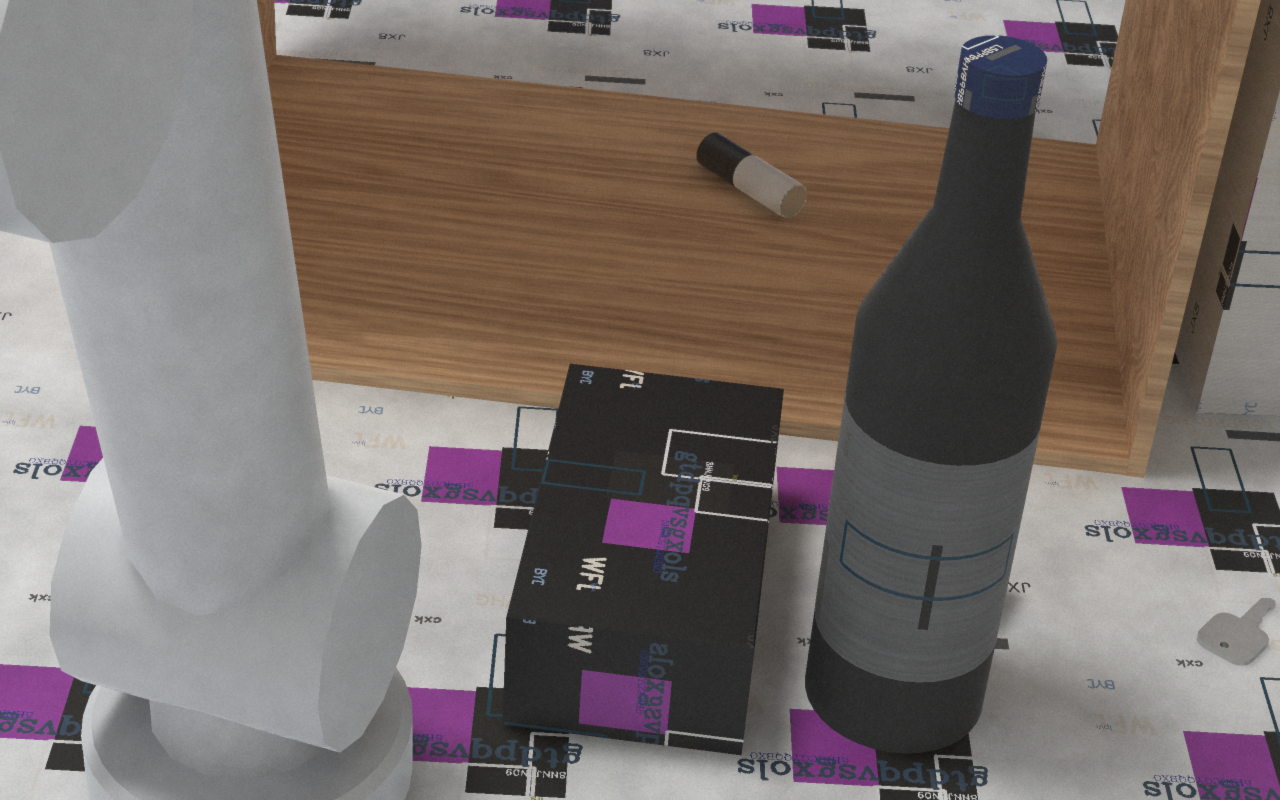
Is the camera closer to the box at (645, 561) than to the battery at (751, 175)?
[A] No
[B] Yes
[B]
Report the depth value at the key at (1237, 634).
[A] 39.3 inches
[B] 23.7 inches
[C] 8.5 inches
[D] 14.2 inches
[A]
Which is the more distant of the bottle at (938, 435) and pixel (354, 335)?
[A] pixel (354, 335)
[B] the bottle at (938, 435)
[A]
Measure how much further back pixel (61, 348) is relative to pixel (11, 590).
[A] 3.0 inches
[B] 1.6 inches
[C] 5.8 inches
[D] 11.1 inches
[C]
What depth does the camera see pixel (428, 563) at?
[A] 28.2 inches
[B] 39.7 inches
[B]
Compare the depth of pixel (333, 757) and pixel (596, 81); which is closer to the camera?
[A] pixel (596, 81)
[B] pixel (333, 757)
[B]
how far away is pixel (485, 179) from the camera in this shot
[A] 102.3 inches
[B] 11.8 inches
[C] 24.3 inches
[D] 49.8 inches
[D]
